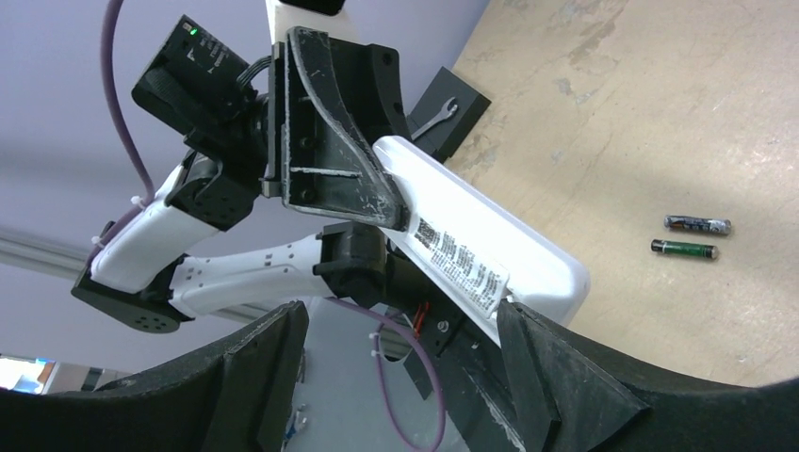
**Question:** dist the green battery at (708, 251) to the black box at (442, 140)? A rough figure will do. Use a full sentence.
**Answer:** A straight line from the green battery at (708, 251) to the black box at (442, 140) would be 39 centimetres long.

